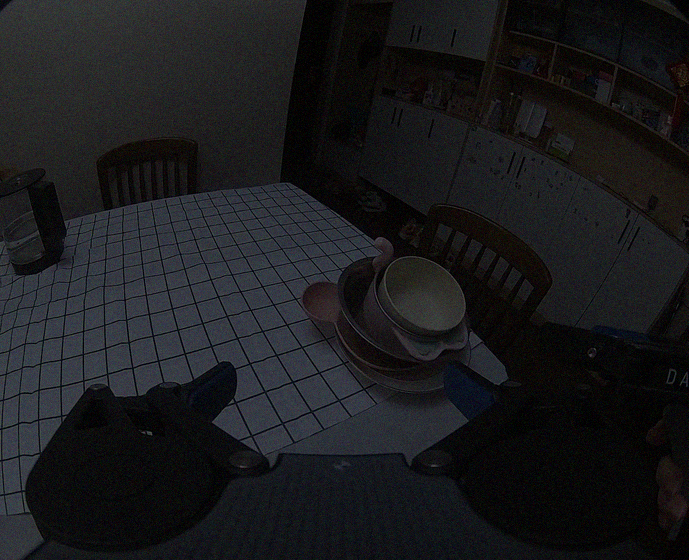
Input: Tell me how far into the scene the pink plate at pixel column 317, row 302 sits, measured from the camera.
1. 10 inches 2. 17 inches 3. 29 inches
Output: 2. 17 inches
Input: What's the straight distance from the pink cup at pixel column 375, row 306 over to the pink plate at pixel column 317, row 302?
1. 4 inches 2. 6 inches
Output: 1. 4 inches
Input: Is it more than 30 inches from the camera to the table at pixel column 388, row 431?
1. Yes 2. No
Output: 2. No
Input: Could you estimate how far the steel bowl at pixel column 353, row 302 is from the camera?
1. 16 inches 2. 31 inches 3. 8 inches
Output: 1. 16 inches
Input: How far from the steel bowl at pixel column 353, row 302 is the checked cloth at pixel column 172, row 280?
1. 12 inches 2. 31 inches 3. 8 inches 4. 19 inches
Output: 1. 12 inches
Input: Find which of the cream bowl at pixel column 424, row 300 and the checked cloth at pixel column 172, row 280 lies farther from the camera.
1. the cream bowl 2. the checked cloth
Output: 2. the checked cloth
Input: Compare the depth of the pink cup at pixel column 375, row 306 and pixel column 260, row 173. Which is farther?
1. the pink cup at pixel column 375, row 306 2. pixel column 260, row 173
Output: 2. pixel column 260, row 173
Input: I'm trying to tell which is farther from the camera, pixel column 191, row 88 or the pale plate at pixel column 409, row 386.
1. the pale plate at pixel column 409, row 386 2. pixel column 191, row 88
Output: 2. pixel column 191, row 88
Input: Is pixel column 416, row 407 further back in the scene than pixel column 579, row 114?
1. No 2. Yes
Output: 1. No
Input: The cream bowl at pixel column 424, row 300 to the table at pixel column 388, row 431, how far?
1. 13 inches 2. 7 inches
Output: 2. 7 inches
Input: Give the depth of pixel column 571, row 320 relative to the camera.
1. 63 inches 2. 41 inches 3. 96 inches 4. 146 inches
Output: 1. 63 inches
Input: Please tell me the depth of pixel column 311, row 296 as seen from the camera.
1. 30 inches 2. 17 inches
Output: 2. 17 inches
